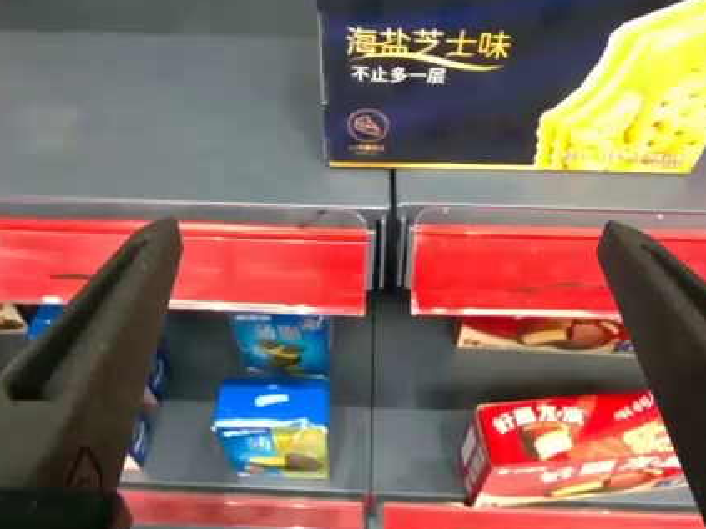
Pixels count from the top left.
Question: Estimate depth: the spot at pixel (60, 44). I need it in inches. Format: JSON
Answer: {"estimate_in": 12.3}

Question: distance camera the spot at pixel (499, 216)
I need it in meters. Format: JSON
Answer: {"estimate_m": 0.231}

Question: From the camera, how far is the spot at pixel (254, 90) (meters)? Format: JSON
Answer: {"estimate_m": 0.283}

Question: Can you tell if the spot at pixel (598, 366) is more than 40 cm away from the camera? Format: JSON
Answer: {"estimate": true}

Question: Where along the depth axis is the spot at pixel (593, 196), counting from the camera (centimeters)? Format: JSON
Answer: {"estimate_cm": 23.4}

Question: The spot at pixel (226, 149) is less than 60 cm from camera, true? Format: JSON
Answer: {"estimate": true}

